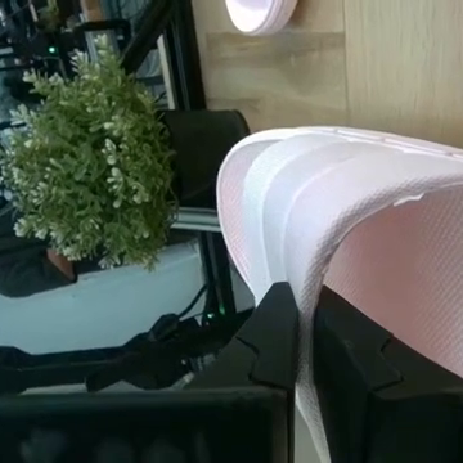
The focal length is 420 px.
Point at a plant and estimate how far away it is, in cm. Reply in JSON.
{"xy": [85, 156], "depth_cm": 30.5}
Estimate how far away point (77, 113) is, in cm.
33.3
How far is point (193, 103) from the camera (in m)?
0.496
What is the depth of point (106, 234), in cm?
33.2
